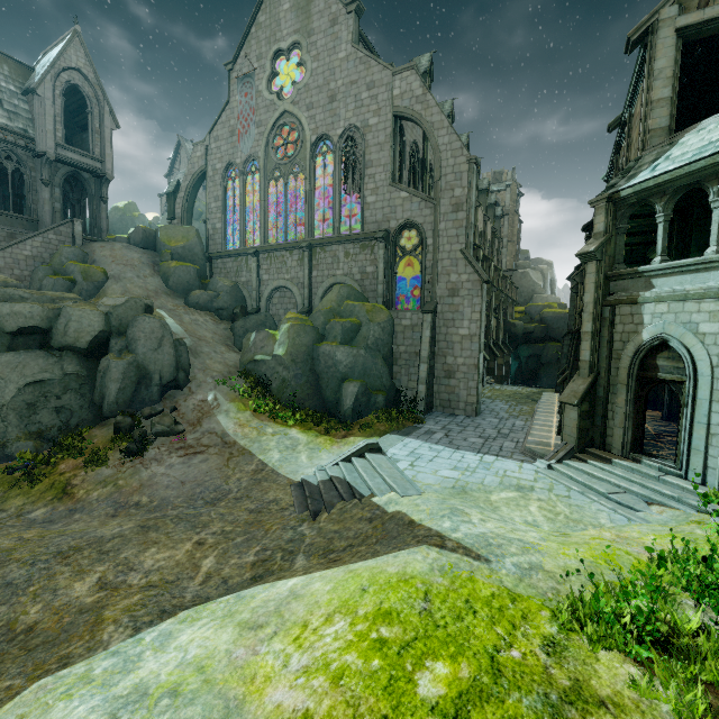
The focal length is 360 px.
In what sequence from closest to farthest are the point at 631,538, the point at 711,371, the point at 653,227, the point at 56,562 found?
the point at 631,538
the point at 56,562
the point at 711,371
the point at 653,227

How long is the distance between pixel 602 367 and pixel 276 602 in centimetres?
1219

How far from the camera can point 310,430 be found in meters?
17.7

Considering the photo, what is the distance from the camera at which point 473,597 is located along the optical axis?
5.05 meters

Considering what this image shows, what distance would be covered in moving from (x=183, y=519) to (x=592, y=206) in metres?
16.8

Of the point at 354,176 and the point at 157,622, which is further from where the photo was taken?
the point at 354,176

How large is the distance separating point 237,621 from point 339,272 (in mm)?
20617

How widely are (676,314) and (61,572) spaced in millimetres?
16969

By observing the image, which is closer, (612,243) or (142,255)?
(612,243)

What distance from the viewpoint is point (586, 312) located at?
12.6 metres

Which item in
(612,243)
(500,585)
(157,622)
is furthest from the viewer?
(612,243)

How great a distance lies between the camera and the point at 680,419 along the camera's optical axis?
402 inches

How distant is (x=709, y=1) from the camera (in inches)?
443

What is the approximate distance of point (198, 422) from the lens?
1661cm

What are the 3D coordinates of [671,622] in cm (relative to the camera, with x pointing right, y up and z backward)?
(429, -362, -494)

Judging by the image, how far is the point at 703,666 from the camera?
151 inches

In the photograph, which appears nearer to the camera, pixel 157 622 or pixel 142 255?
pixel 157 622

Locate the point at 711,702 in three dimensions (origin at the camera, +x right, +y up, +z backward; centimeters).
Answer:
(345, -336, -352)

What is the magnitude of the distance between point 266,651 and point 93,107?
37.3 m

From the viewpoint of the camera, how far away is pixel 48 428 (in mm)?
15484

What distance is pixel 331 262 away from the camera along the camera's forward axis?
78.8 ft

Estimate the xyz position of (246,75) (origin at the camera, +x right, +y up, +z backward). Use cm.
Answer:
(-849, 2134, -2705)

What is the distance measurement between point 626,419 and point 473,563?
8.77 metres
